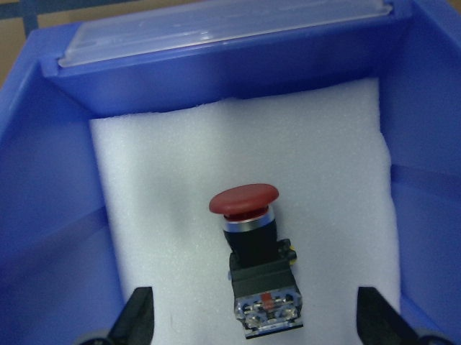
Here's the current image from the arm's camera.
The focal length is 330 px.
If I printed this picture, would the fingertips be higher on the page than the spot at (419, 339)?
Yes.

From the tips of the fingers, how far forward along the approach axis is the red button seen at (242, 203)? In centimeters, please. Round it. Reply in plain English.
Only counting the approach direction, the red button seen at (242, 203) is forward of the fingertip plane by 1 cm.

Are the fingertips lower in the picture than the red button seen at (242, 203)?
Yes.

